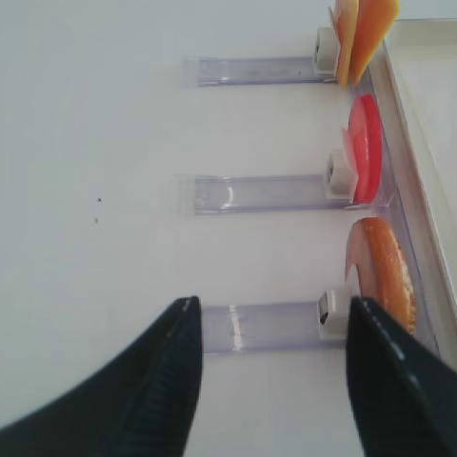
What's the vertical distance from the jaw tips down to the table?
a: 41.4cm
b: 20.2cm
b

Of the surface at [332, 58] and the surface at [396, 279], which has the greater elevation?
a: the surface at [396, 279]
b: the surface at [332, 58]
a

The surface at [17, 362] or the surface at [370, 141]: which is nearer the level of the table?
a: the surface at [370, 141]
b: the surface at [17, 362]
b

